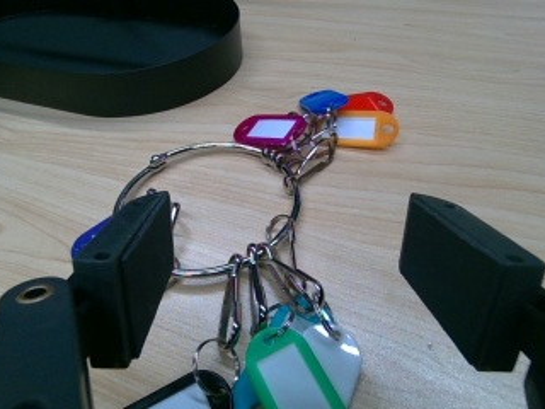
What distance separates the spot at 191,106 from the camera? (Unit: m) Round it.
about 0.24 m
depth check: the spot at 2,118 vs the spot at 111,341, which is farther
the spot at 2,118
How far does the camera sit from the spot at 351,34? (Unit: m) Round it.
about 0.31 m
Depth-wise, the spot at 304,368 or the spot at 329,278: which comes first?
the spot at 304,368
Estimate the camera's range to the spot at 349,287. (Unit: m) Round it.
about 0.15 m
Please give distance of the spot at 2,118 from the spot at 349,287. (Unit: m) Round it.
about 0.25 m
